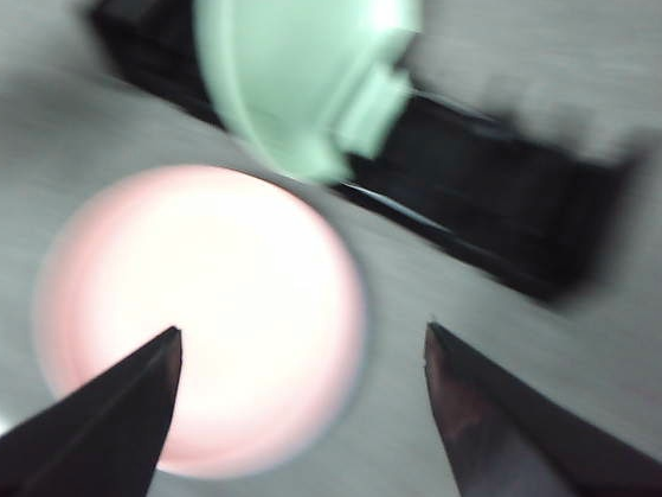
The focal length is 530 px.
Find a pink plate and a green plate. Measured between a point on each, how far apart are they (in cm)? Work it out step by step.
Pink plate: pixel (199, 310), depth ≈ 38.5 cm
Green plate: pixel (306, 43), depth ≈ 37.1 cm
Offset in the image plane ≈ 20.3 cm
Depth offset = 38.5 - 37.1 = 1.4 cm
Distance = sqrt(offset in the image plane^2 + depth offset^2) = sqrt(20.3^2 + 1.4^2) = 20.3 cm
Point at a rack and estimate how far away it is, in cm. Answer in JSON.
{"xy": [494, 203], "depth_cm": 38.8}
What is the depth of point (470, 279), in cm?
39.0
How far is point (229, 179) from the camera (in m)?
0.404
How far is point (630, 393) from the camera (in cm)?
35.2
